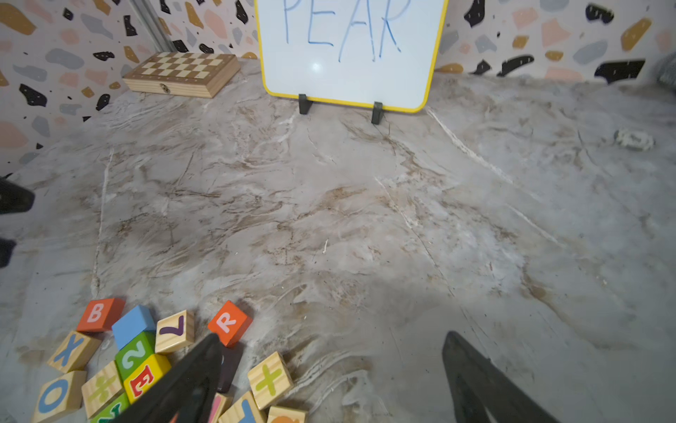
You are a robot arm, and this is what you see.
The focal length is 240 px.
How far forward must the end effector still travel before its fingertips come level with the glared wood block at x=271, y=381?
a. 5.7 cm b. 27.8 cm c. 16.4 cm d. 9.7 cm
a
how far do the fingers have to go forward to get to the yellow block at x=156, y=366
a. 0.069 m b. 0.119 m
a
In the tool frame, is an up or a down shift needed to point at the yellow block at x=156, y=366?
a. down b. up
a
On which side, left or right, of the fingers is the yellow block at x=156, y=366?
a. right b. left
b
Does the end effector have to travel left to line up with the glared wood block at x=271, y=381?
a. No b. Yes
b
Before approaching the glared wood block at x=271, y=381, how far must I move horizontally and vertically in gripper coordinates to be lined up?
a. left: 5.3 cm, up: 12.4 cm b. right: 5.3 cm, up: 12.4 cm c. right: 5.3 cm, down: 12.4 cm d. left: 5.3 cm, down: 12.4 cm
d
